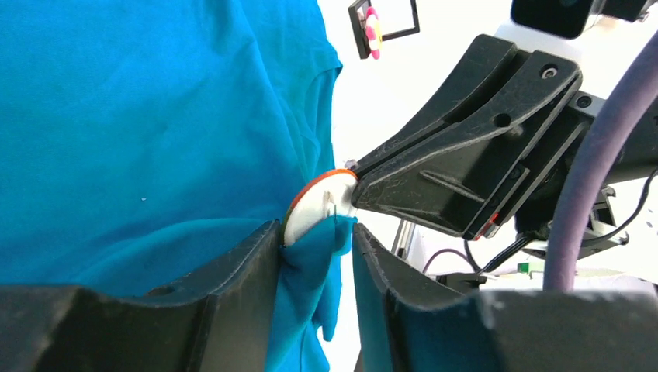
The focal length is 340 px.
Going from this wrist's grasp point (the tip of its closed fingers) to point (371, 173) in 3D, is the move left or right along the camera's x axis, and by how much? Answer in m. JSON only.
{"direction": "right", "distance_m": 0.024}

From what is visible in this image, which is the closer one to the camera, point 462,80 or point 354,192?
point 354,192

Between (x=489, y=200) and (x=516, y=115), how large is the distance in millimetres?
47

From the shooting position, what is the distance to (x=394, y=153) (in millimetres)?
155

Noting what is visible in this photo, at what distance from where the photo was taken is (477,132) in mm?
156

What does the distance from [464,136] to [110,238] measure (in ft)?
0.55

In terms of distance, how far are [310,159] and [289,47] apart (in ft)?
0.33

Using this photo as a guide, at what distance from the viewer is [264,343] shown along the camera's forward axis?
0.365 ft

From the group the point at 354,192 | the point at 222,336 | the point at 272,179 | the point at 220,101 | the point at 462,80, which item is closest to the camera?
the point at 222,336

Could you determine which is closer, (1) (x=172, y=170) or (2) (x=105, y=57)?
(2) (x=105, y=57)

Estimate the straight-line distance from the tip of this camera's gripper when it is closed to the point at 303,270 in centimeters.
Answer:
2.0

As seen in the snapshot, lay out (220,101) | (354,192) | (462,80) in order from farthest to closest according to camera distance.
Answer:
(220,101) → (462,80) → (354,192)

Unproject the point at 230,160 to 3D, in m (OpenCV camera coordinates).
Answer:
(-0.064, -0.020, 0.220)

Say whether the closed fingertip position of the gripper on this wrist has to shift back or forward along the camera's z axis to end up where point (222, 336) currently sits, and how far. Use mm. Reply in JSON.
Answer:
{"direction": "back", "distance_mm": 81}

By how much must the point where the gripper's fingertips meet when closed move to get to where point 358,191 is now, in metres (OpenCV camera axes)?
(0.019, -0.017, -0.005)

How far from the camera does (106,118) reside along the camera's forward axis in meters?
0.15

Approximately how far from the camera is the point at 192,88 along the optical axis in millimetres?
195

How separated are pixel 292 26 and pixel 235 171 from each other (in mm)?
155

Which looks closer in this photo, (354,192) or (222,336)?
(222,336)

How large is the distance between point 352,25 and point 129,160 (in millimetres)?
376

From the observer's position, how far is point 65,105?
5.35 inches

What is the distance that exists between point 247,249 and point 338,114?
31.2 cm

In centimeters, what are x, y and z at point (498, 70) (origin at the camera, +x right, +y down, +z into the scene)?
(8.9, -6.2, 17.3)

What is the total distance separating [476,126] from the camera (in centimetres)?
15.8

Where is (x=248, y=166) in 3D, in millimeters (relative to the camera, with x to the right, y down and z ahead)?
(-55, -17, 236)

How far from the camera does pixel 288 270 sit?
6.01 inches

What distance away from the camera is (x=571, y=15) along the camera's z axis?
0.17m
